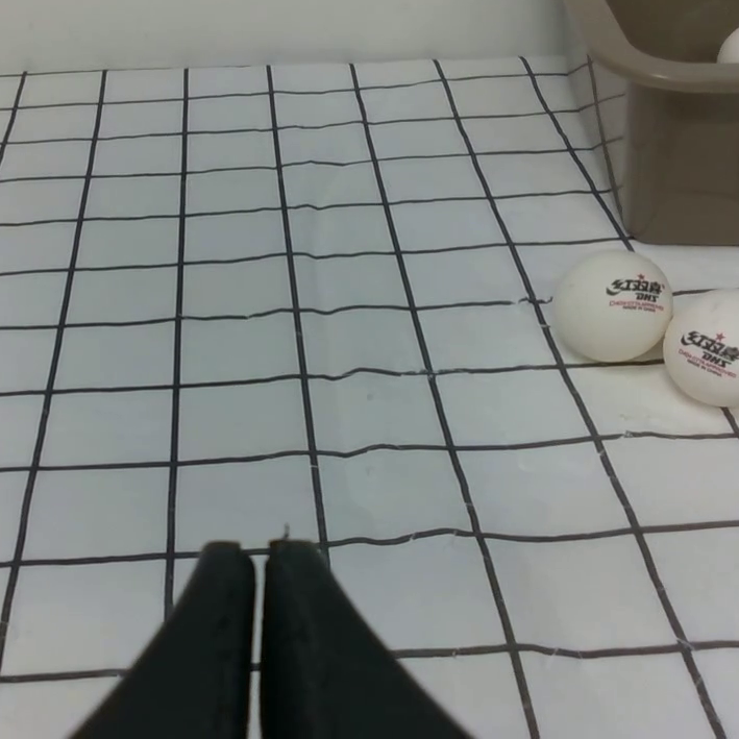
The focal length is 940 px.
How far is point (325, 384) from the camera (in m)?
0.341
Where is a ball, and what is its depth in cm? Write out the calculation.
Pixel: (615, 297)
Endpoints: (552, 305), (671, 305)
Size in the image = 671 - 552 = 119 px
True size ≈ 4.0 cm
Depth = focal length × true size / size in the image = 940 × 4.0 / 119 = 31.6 cm
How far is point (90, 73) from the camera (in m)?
0.547
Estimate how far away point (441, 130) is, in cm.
48.1
